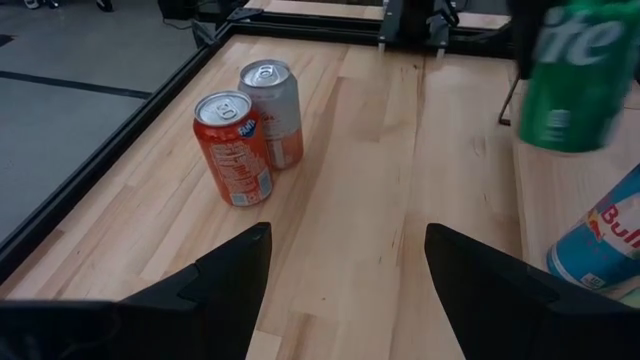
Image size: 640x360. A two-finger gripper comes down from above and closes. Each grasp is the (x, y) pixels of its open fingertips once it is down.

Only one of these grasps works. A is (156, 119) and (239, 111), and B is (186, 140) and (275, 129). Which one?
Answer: B

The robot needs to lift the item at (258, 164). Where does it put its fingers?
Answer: [[187, 145], [271, 123]]

